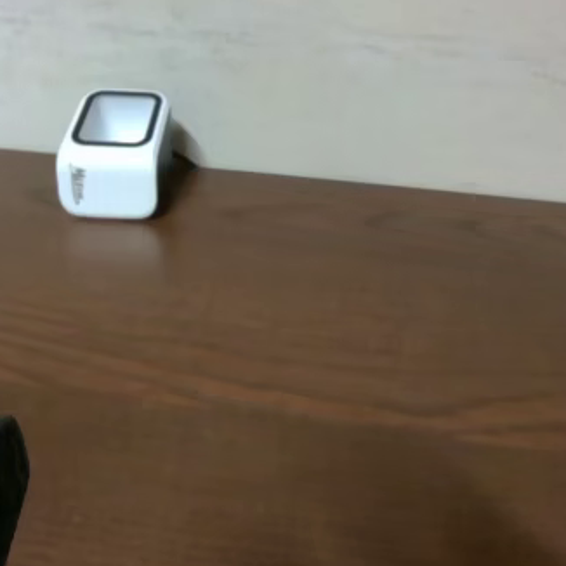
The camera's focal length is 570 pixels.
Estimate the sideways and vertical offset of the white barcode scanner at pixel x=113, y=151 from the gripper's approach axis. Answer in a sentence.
The alignment correction needed for the white barcode scanner at pixel x=113, y=151 in the gripper frame is 17cm left and 4cm down.

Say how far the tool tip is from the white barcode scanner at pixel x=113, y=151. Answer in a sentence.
The white barcode scanner at pixel x=113, y=151 is located 44cm from the end effector's fingertips.

